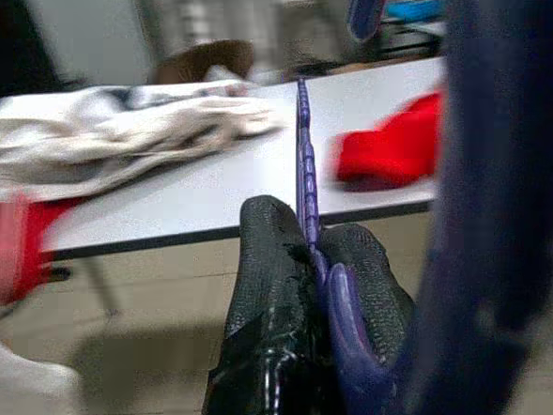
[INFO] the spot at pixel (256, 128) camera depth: 63.3 cm.
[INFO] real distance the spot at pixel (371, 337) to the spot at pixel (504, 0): 5.1 cm.
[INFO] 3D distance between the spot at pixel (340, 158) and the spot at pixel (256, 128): 25.3 cm.
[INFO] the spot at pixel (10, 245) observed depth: 41.6 cm.
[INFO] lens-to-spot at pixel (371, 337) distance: 6.0 cm.
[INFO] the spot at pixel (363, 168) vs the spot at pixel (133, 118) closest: The spot at pixel (363, 168).
